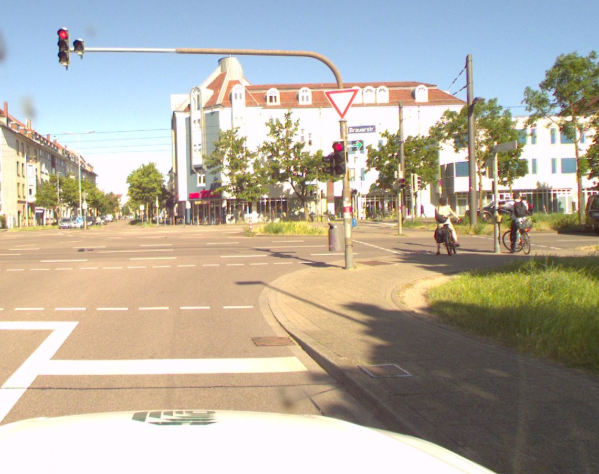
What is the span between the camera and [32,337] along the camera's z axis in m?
5.94

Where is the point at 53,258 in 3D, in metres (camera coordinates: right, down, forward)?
(-8.48, 0.78, 16.18)

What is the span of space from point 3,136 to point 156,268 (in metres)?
61.6

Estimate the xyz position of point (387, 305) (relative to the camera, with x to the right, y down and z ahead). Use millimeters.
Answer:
(1228, 1035, 8563)

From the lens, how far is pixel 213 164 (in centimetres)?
5219

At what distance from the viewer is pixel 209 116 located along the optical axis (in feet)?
195

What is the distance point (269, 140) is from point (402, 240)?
138 feet

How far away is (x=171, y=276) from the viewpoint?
11968 mm

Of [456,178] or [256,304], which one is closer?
[256,304]

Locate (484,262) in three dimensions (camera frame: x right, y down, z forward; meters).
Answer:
(4.32, 0.59, 14.32)

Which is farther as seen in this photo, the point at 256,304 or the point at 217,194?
the point at 217,194

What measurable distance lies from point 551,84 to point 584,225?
751 cm

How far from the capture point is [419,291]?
10.2m

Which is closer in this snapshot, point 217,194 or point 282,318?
point 282,318

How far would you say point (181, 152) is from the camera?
200ft

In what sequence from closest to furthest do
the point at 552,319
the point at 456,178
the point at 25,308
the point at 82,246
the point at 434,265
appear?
1. the point at 552,319
2. the point at 25,308
3. the point at 434,265
4. the point at 82,246
5. the point at 456,178

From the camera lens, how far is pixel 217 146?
5173cm

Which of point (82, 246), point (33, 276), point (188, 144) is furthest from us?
point (188, 144)

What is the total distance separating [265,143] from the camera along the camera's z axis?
58.4m

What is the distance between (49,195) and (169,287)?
6675 centimetres

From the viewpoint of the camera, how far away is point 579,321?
5880mm

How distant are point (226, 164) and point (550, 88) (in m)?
38.0

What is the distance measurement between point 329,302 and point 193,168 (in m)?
53.9
